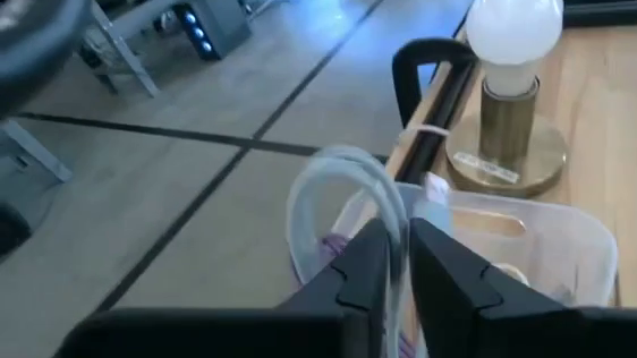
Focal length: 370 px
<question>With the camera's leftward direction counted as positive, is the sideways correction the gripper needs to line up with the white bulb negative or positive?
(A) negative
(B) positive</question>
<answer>(A) negative</answer>
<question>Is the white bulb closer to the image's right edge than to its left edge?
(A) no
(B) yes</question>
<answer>(B) yes</answer>
